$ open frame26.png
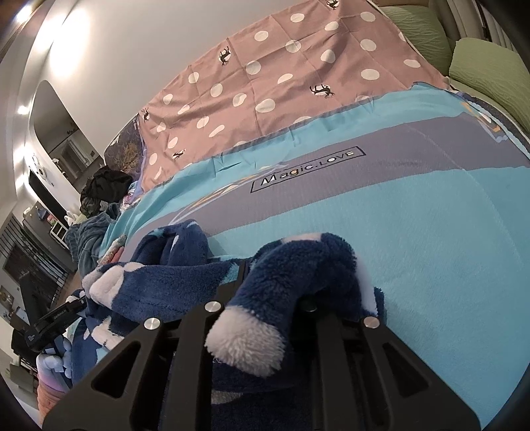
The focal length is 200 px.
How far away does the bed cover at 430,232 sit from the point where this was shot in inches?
about 5.0 in
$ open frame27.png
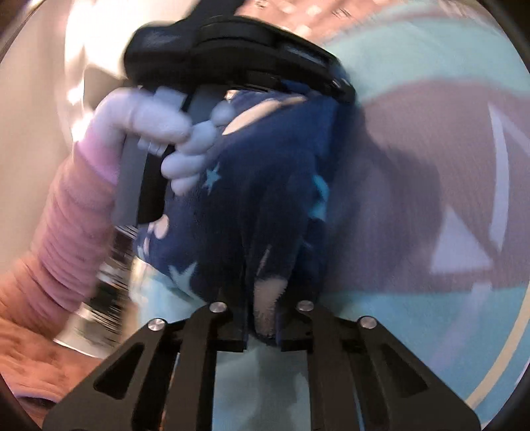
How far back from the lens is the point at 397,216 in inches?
about 3.3 in
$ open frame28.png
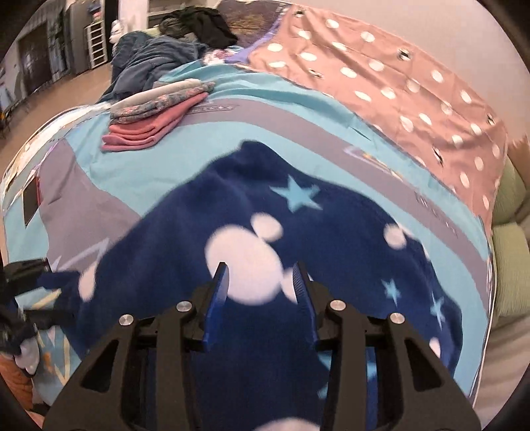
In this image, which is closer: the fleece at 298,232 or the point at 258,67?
the fleece at 298,232
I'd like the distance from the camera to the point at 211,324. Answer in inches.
about 2.8 in
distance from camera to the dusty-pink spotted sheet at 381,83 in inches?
about 25.5 in
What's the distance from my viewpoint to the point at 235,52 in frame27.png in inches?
about 3.0 in
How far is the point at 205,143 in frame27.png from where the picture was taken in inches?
about 4.7 in
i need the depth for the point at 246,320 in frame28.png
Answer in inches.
about 5.2 in
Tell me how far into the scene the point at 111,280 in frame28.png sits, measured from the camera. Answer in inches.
about 4.9 in
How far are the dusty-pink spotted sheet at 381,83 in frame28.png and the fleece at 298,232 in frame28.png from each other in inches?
about 35.8 in
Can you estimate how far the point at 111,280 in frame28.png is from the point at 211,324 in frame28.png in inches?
about 4.5 in
